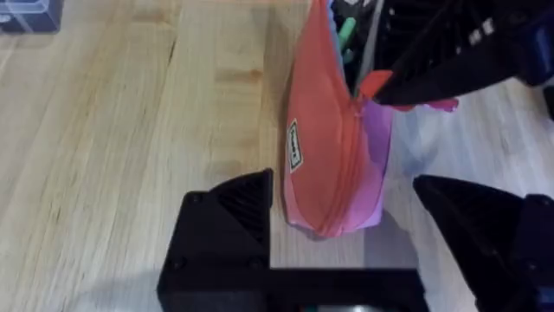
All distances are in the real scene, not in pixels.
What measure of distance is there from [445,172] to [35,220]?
0.348 m

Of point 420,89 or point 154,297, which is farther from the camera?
point 154,297

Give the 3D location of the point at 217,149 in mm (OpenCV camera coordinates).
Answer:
(-50, -9, 278)

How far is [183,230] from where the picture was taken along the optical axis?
5.22 inches

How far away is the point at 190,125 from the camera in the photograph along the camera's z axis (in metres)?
0.284

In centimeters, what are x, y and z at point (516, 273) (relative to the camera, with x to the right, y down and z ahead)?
(9.7, 4.5, 12.6)

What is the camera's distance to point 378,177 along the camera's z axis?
214 mm

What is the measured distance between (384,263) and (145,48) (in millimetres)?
295

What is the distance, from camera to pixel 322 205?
0.221 m

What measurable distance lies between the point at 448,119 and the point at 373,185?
0.170m

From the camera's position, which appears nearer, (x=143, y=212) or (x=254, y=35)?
(x=143, y=212)

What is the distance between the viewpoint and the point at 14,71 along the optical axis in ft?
0.922

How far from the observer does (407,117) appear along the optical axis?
1.047 feet

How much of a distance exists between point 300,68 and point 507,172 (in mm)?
242

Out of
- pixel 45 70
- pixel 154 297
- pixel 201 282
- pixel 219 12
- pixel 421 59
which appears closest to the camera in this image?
pixel 201 282

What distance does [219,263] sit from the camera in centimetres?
11.5

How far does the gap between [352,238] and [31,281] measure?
0.238 metres

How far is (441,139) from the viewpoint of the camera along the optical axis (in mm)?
314

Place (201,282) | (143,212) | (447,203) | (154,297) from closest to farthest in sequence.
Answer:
(201,282) < (447,203) < (154,297) < (143,212)

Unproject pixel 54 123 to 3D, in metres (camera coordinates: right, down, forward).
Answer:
(-0.187, -0.030, 0.267)

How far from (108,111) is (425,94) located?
254 mm

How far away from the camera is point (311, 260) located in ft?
0.820
